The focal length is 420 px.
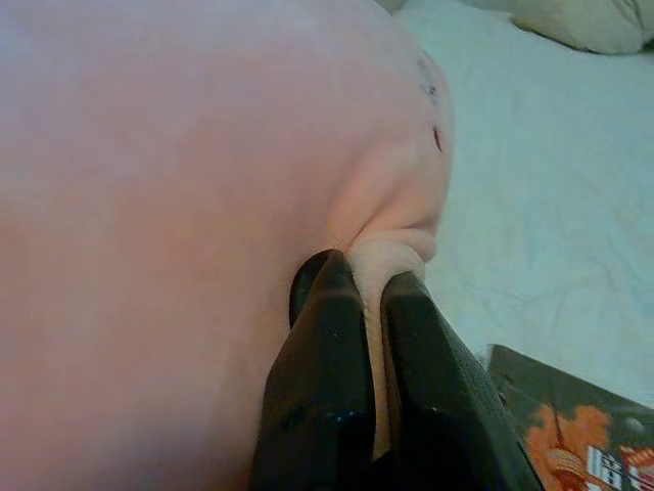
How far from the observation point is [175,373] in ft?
0.242

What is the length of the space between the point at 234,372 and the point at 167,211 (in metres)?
0.035

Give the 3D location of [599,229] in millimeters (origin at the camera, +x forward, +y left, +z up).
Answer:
(380, -253, 13)

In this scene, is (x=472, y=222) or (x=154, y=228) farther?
(x=472, y=222)

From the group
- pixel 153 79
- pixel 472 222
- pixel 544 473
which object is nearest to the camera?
pixel 153 79

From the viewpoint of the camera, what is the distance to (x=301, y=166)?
0.341 feet

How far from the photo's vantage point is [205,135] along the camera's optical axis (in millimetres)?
92

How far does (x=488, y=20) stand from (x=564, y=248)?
2.392 feet

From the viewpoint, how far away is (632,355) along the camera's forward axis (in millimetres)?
274

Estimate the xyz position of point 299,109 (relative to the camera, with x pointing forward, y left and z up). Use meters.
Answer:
(0.106, 0.007, 0.034)

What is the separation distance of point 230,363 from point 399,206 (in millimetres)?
61

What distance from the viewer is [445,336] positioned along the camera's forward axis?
0.068 meters

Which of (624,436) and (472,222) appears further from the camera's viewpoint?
(472,222)

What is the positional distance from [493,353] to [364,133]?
0.193 meters

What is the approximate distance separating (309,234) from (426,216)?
1.49 inches

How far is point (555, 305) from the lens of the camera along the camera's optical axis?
29.9 centimetres

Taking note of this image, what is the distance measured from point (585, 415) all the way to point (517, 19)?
0.867m

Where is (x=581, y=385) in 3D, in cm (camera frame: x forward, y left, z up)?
(24.2, -15.0, -8.3)

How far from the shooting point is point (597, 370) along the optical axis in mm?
260

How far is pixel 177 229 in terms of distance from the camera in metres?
0.083

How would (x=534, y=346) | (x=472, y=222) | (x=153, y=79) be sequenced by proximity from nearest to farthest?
1. (x=153, y=79)
2. (x=534, y=346)
3. (x=472, y=222)

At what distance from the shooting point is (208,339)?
0.078m

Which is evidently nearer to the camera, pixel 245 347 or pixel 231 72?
pixel 245 347
